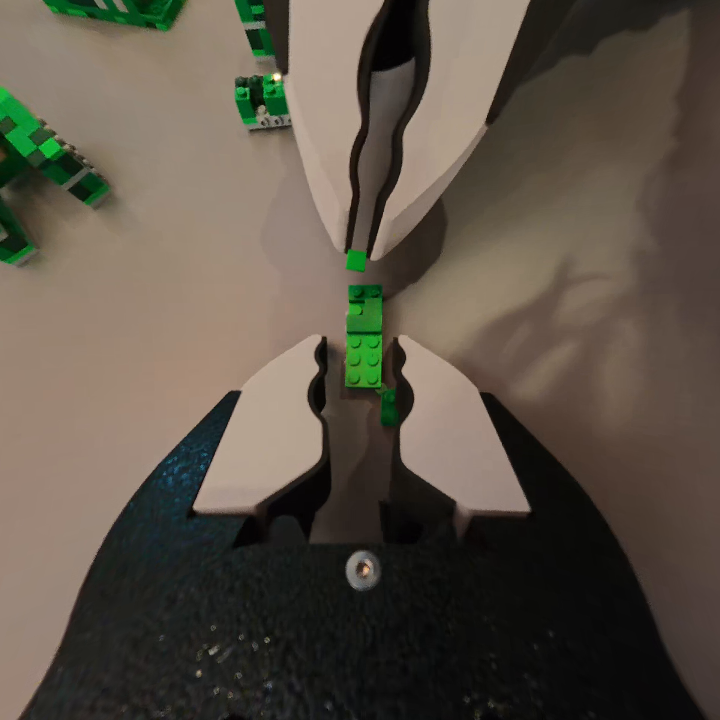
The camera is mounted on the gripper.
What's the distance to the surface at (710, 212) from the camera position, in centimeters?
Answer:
15 cm.
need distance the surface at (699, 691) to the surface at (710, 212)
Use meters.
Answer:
0.21 m.
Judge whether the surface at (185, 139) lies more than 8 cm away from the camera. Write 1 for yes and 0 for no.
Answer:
1
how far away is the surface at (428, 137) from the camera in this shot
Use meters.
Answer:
0.10 m.
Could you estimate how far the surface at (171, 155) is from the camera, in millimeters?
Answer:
182 mm.
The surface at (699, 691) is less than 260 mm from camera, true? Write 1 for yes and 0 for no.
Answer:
1
